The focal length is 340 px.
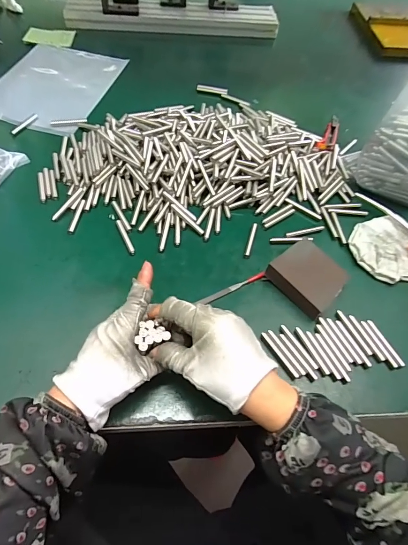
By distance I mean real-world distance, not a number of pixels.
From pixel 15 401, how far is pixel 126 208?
283mm

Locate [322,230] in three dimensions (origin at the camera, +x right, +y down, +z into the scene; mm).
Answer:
(170, -60, 483)

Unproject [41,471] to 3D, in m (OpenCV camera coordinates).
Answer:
(-0.124, 0.151, 0.257)

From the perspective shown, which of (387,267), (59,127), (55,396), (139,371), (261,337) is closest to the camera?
(55,396)

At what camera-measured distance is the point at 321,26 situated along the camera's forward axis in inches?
36.86

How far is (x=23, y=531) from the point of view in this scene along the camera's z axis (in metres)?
0.247

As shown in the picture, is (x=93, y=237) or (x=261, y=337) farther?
(x=93, y=237)

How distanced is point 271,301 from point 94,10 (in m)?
0.813

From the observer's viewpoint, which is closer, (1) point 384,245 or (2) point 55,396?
(2) point 55,396

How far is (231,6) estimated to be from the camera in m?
0.828

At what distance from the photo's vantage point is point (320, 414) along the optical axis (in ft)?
0.863

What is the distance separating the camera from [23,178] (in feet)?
1.632

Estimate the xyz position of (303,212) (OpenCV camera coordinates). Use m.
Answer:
(0.146, -0.088, 0.494)

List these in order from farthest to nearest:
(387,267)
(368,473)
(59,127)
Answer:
1. (59,127)
2. (387,267)
3. (368,473)

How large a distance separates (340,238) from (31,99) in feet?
1.951

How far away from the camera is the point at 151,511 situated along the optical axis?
48.2cm

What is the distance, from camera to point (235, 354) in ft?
0.903

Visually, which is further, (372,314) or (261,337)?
(372,314)

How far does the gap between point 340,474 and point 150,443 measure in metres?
0.352

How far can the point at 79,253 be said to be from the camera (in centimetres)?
42.7

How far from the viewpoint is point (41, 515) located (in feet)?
0.859

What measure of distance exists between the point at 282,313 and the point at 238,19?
0.804m

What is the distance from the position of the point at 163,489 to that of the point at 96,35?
0.941 m
